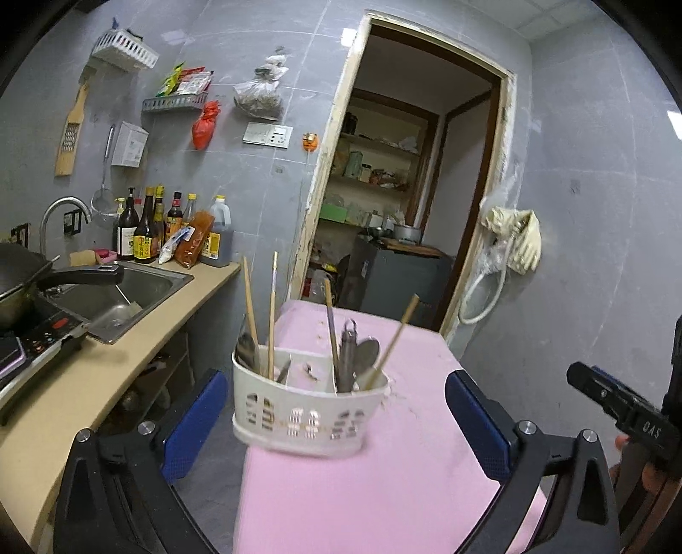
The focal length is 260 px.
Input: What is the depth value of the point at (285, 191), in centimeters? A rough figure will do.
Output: 88
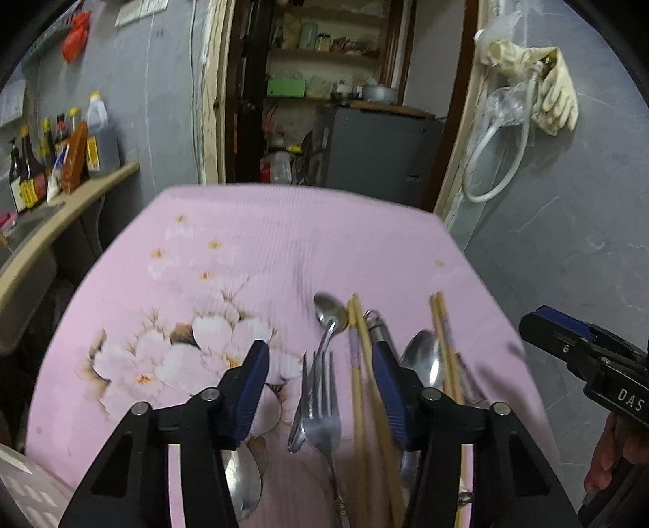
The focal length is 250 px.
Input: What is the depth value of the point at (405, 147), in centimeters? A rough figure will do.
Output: 88
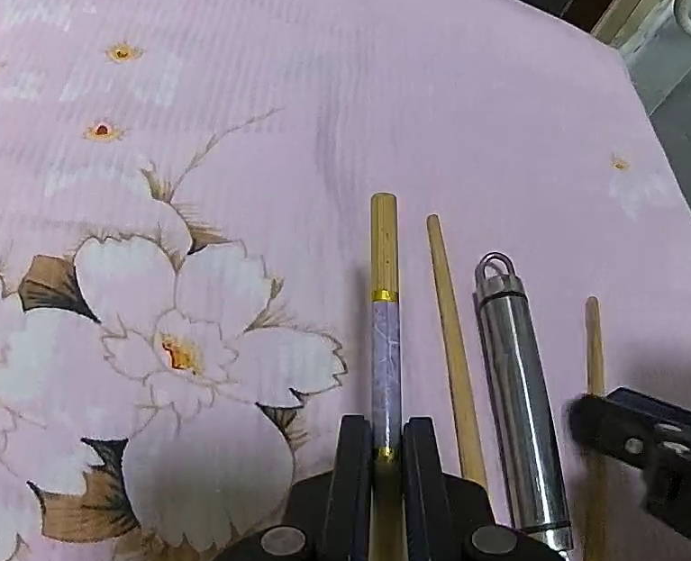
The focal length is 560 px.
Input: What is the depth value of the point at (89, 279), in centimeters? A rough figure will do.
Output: 17
